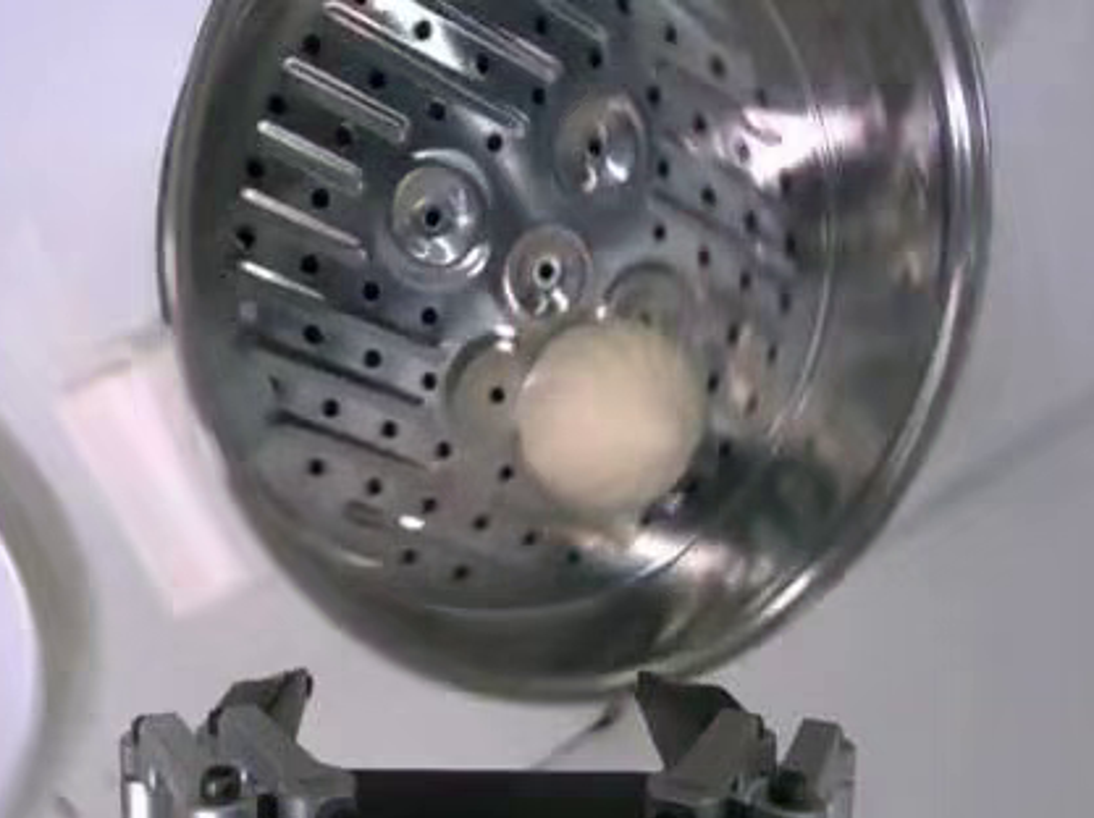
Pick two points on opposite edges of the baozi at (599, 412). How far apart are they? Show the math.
Actual span ≈ 7.5 cm
Opposite edges: (525, 375), (689, 457)
Span in pixels = √((689 - 525)² + (457 - 375)²) = 183 px
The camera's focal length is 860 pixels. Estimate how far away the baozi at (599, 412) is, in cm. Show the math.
Distance from the camera = focal length · actual span / span in pixels = 860 · 7.5 / 183 = 35.2 cm
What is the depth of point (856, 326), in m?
0.36
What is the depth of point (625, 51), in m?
0.35
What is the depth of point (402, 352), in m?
0.34
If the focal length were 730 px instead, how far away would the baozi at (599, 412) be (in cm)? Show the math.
Distance from the camera = focal length · actual span / span in pixels = 730 · 7.5 / 183 = 29.9 cm
